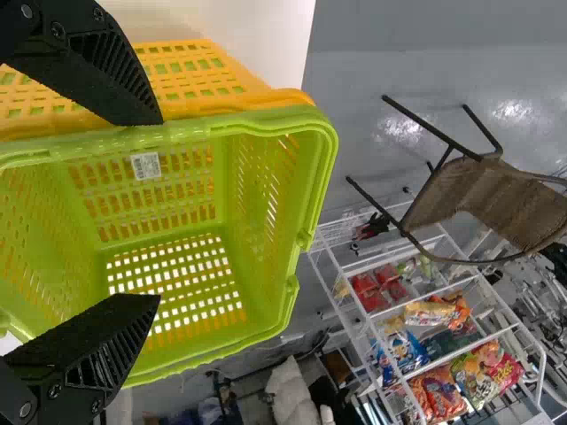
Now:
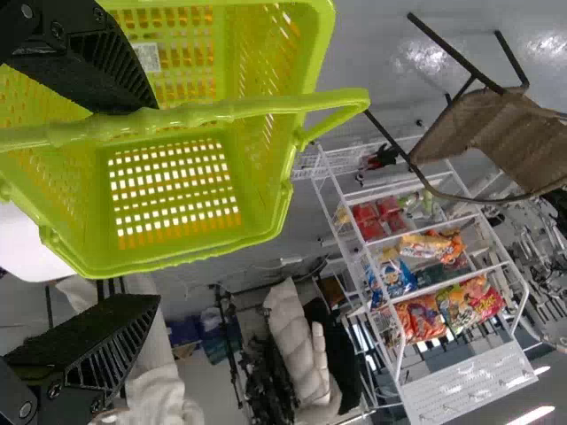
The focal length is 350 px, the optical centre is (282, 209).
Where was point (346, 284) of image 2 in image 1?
[352, 358]
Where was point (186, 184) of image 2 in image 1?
[187, 282]
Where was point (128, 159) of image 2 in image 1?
[126, 261]
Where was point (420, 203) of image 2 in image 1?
[418, 267]
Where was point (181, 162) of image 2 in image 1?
[181, 259]
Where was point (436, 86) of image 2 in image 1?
[417, 156]
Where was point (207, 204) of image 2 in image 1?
[210, 301]
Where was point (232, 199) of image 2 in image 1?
[235, 294]
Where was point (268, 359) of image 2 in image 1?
out of view
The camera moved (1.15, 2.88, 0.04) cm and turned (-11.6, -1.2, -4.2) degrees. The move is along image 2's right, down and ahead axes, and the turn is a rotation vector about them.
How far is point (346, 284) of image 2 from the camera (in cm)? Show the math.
In image 1: (352, 358)
Lens distortion: small
Without the rotation = (352, 358) rotated by (11.6, 1.2, 4.2) degrees = (347, 285)
Parallax in x = 347 − 346 = 1 px, too small to triangulate
Depth ≈ 410.6 cm
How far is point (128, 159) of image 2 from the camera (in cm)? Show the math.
In image 1: (126, 261)
Lens distortion: small
Without the rotation = (126, 261) rotated by (11.6, 1.2, 4.2) degrees = (135, 179)
Parallax in y = 179 − 159 = 20 px
Pixels from centre = 179 − 209 = -30 px
Depth = (focal length × move down − pixels from centre × move ahead) / parallax = (350 × 2.88 − (-30) × 0.04) / 20 = (1008 − (-1.2)) / 20 = 1009.2 / 20 = 50.5 cm
